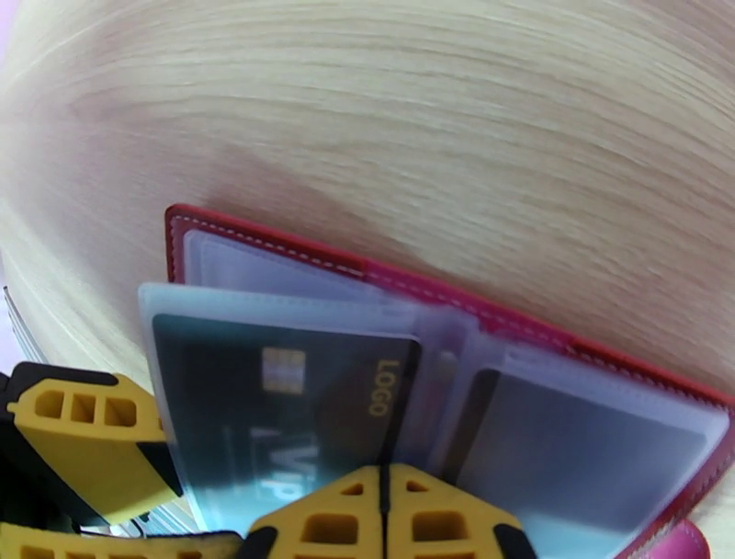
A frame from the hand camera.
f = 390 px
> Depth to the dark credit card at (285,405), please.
approx. 7.6 cm
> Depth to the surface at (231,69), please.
approx. 7.7 cm
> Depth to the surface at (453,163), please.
approx. 6.6 cm
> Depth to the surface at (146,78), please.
approx. 8.9 cm
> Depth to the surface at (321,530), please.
approx. 7.0 cm
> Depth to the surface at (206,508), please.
approx. 8.9 cm
